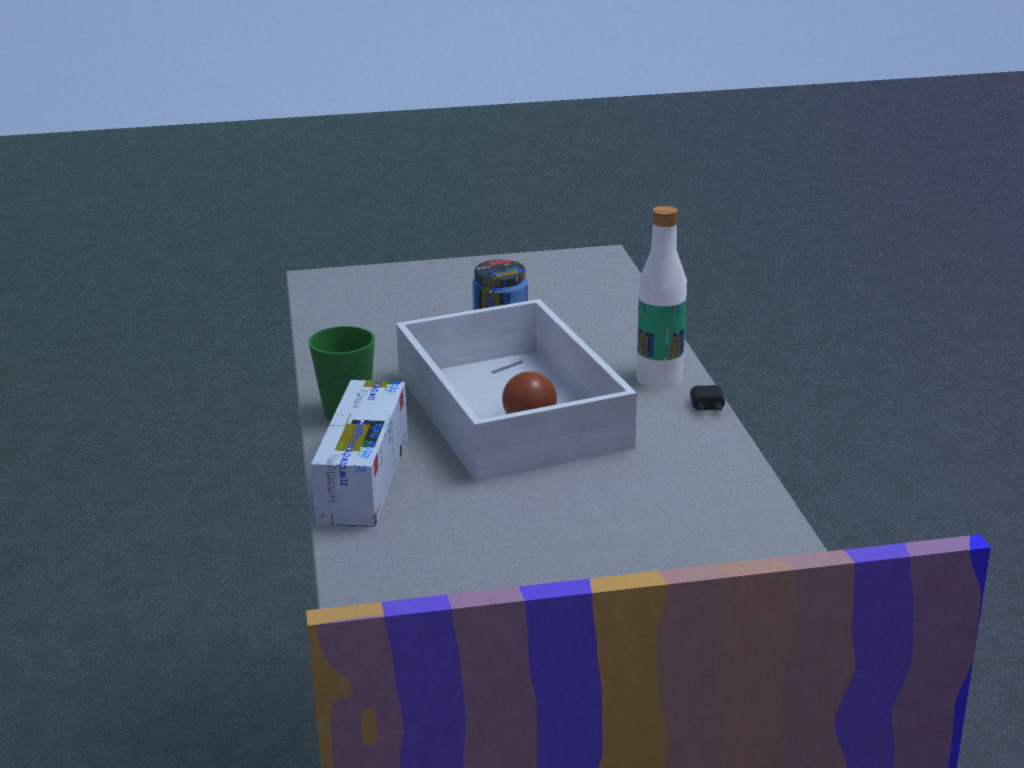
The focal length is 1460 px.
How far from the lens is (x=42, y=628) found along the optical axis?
2953mm

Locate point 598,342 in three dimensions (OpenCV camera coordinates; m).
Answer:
(0.118, -0.057, 2.004)

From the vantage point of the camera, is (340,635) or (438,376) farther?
(438,376)

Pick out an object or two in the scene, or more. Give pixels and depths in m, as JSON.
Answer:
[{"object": "box", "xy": [360, 454], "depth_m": 1.578}, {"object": "plug", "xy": [707, 397], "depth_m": 1.810}]

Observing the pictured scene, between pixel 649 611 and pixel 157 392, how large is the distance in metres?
2.936

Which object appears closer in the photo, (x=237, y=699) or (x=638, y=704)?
(x=638, y=704)

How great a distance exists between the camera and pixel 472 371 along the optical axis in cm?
192.3

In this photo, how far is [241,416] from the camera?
376.4cm

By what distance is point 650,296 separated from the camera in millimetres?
1824

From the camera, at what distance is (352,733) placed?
116.1cm

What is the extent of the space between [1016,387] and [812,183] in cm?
167.5

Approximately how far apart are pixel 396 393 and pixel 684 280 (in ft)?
1.300

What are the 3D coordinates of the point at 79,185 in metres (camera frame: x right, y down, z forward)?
(-1.606, -0.737, 5.438)

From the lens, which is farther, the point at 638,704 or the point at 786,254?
the point at 786,254

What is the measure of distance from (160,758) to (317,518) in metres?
1.205

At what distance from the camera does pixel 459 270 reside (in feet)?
7.368

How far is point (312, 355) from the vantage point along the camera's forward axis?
5.815ft

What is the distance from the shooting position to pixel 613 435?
1.715 meters
